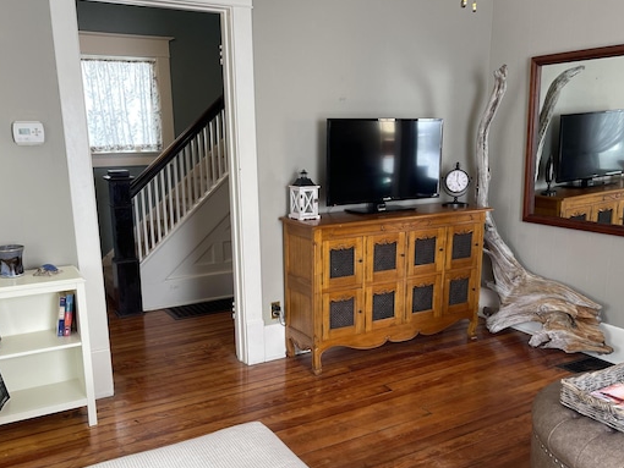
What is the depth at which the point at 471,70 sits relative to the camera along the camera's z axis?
451 centimetres

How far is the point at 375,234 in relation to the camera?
370cm

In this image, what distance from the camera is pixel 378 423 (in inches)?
119

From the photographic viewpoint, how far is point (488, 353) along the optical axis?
399 cm

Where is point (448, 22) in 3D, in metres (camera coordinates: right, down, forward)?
(1.00, -1.55, 4.33)

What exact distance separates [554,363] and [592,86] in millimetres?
1840

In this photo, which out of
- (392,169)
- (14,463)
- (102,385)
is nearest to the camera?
(14,463)

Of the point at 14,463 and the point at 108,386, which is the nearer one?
the point at 14,463

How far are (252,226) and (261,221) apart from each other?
77mm

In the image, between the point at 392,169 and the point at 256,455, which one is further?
the point at 392,169

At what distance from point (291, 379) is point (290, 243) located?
0.87 m

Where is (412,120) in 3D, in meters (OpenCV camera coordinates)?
(0.69, -0.78, 4.03)

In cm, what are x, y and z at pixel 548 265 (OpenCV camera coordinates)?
(175, 24, 429)

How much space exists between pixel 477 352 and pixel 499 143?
1656 millimetres

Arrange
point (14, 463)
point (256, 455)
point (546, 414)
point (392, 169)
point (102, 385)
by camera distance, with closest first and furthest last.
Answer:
point (256, 455)
point (546, 414)
point (14, 463)
point (102, 385)
point (392, 169)

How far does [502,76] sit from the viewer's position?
13.4ft

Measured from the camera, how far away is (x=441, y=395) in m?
3.35

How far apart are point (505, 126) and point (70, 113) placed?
312cm

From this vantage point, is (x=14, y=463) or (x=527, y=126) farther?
(x=527, y=126)

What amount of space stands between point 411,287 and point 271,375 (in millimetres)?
1116

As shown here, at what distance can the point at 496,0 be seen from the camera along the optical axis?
449cm

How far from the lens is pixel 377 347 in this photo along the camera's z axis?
408 cm

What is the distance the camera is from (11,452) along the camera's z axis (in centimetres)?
273
